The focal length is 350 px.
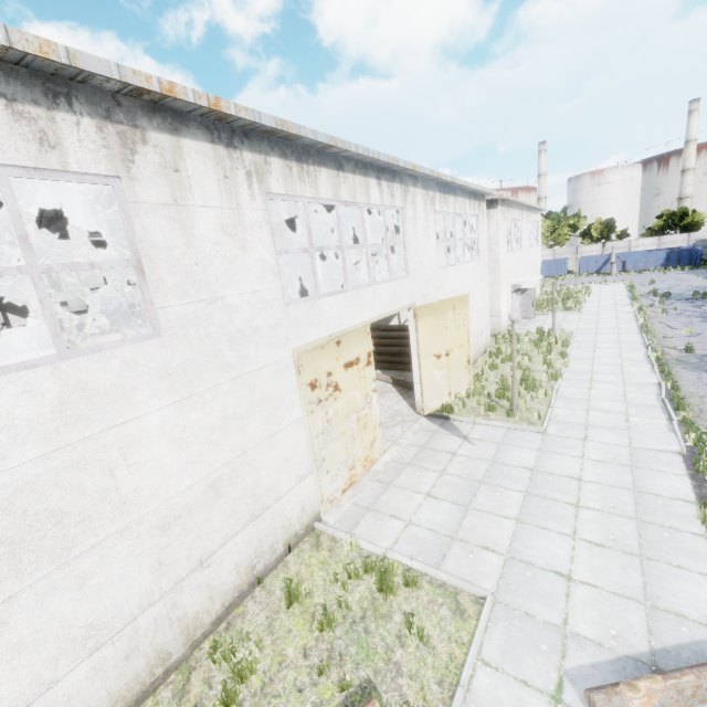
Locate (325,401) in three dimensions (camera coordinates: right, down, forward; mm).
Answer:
(-634, 1082, 7961)

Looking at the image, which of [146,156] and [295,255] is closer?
[146,156]

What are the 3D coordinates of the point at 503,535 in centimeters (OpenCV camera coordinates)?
(298, 361, 703)

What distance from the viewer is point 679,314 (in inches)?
852

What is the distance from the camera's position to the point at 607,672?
464cm

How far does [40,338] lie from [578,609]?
21.5 meters

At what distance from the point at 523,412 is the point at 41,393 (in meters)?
12.3

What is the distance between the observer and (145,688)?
16.4ft

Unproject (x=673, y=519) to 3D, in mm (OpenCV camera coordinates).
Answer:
(6209, 3228, 6863)

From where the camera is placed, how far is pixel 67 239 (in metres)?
15.7

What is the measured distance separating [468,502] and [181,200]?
26.7 ft

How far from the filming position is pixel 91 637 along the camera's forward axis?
14.5 feet

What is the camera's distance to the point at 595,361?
15539mm

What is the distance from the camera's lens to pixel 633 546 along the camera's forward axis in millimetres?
6410

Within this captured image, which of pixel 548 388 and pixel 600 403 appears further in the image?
pixel 548 388

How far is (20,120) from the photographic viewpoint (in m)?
3.71

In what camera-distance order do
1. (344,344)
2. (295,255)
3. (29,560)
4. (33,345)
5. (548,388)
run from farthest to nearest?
(295,255), (33,345), (548,388), (344,344), (29,560)

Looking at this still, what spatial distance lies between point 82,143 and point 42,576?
16.4 ft

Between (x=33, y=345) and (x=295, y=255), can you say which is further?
(x=295, y=255)

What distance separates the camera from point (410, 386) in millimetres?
14750

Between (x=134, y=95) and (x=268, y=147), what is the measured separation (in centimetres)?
233

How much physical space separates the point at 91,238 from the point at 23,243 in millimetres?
15968

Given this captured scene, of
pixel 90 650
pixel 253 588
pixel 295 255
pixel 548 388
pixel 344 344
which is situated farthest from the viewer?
pixel 295 255
